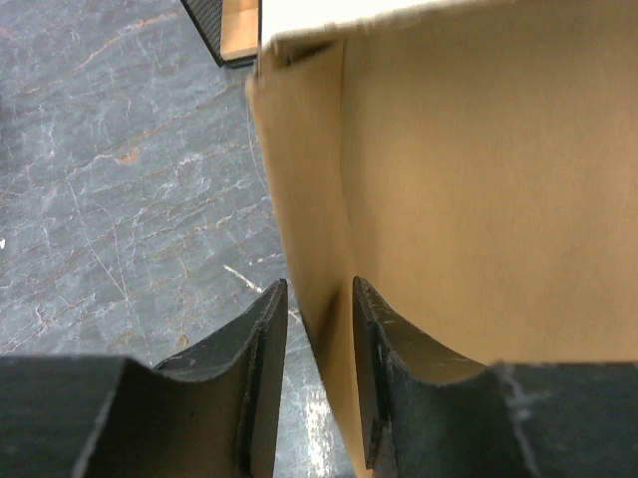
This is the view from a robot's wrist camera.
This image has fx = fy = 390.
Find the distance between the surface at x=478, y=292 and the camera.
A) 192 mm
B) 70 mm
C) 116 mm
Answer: A
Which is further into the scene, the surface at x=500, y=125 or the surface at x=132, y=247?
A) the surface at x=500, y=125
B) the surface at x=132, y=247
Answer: B
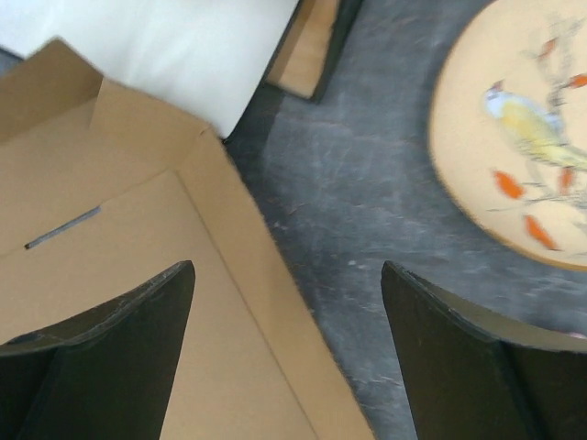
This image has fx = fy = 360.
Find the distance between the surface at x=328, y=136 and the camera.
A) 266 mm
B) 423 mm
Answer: A
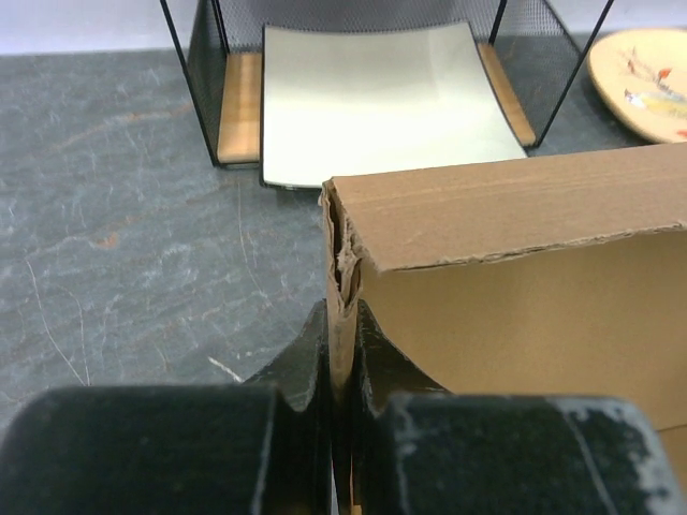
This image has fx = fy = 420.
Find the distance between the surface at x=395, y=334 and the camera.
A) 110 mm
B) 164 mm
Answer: B
